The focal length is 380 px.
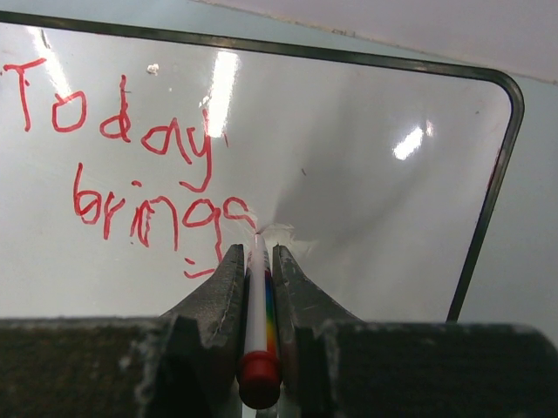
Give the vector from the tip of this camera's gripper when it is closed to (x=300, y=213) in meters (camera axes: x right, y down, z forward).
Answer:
(0.019, -0.015, 0.054)

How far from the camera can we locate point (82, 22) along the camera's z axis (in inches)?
7.24

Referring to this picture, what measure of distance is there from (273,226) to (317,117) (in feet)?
0.21

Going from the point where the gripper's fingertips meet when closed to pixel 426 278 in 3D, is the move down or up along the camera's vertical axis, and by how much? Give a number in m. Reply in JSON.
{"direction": "down", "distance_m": 0.020}

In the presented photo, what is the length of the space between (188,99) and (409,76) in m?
0.11

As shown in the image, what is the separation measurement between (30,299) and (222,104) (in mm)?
174

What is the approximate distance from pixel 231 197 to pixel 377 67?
0.323 ft

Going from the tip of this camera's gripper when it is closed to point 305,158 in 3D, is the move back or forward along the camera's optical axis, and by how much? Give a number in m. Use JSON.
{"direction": "forward", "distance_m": 0.046}

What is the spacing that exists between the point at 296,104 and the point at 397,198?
0.07m

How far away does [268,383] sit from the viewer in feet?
0.24

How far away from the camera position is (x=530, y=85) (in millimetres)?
449

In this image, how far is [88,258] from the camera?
0.22 metres

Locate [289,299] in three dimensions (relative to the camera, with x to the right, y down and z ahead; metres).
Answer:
(0.002, 0.022, 0.090)

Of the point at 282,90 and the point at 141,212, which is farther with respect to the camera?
the point at 141,212

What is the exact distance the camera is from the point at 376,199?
19.9cm

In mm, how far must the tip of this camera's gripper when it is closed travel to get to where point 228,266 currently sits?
34

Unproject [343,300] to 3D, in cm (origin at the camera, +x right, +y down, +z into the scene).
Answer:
(3.7, 5.3, 21.7)

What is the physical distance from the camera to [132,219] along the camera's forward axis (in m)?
0.21

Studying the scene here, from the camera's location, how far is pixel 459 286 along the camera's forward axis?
0.21 metres

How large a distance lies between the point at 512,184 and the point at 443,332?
1.297ft

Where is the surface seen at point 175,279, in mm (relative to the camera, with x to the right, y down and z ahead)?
(-61, 41, 219)

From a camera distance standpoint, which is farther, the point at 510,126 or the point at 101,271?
the point at 101,271

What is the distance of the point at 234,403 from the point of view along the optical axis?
84mm

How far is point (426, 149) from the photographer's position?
191 mm

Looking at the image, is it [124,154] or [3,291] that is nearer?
[124,154]
